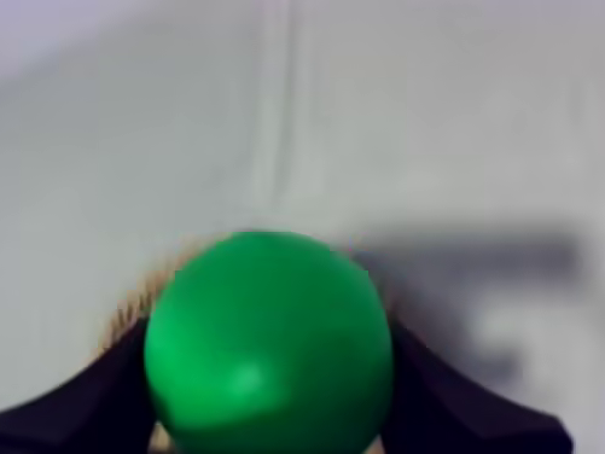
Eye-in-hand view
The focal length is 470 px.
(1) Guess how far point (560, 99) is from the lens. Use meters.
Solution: It's 0.287 m away.
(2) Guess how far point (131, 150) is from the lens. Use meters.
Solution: 0.413 m from the camera.
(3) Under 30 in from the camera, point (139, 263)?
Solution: Yes
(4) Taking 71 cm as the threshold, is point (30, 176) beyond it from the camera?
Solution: No
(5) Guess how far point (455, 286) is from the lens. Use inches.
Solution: Estimated at 11.3 in.
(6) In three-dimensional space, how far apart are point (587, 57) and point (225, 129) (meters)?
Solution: That's roughly 0.294 m.
